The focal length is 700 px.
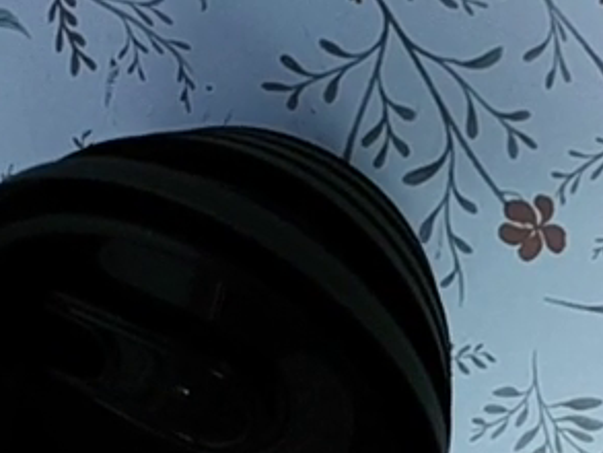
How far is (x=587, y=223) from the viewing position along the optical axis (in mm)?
180

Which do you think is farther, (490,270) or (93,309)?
(490,270)

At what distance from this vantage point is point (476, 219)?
0.18 meters

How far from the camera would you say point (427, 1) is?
0.18 m

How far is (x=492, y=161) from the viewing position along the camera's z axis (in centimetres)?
18.1

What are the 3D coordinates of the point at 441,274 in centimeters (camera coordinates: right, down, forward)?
(3.8, 1.3, 18.8)

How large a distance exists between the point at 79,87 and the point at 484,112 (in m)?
0.11

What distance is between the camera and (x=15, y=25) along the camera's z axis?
194 mm

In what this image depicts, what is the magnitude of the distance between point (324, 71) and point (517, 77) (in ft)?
0.17

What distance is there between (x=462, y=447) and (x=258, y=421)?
9.4 centimetres

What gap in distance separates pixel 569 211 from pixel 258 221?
111mm

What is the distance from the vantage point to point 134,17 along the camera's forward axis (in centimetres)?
18.8

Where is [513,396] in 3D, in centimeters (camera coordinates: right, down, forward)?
(5.9, 5.0, 19.1)

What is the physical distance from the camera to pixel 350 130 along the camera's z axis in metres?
0.18

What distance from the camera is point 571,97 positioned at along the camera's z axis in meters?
0.18

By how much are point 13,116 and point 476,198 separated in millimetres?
137

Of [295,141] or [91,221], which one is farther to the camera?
[295,141]

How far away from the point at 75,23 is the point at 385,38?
9.0cm

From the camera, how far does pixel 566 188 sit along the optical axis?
18.0cm

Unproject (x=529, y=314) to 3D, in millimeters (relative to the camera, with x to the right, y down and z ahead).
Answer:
(62, 25, 186)
